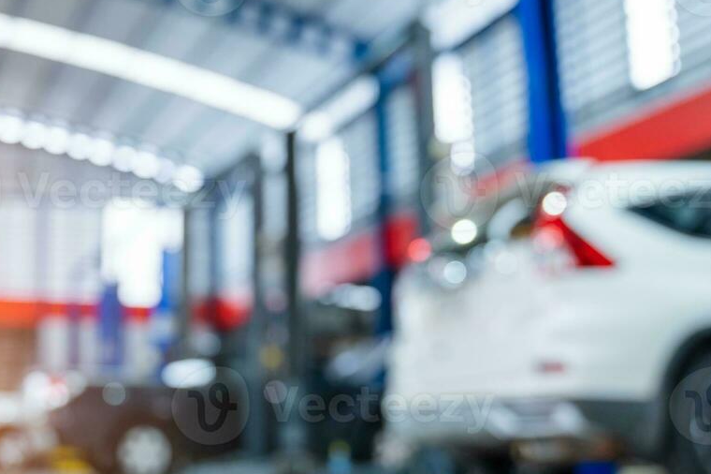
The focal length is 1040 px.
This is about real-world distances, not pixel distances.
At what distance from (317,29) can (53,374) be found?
10.2 meters

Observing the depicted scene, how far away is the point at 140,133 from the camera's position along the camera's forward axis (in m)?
25.3

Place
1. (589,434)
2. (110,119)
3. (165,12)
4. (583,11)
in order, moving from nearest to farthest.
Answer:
(589,434) → (583,11) → (165,12) → (110,119)

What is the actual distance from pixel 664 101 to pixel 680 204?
7492 millimetres

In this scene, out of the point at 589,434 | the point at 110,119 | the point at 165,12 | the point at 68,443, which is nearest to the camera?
the point at 589,434

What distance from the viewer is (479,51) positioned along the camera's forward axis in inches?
649

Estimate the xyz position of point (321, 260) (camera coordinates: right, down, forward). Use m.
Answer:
(-0.68, 0.46, 20.25)

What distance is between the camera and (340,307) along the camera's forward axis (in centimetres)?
1407

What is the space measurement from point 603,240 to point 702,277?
0.49 meters

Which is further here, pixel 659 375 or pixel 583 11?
pixel 583 11

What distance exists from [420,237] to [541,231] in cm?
411

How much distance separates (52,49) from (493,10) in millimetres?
9975

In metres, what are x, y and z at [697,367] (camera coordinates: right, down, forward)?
(1.44, 0.55, 4.52)

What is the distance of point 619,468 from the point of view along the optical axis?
7.68 meters

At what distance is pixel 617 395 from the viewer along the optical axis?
14.2 feet

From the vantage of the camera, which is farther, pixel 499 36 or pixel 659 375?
pixel 499 36

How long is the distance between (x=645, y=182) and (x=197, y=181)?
35.1 feet

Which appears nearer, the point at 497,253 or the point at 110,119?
the point at 497,253

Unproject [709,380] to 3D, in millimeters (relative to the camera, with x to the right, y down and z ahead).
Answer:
(1488, 605, 4522)

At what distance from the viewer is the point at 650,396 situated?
437 cm

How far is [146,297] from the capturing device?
19.7 m

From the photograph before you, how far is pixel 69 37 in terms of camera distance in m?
20.9

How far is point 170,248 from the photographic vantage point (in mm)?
19062
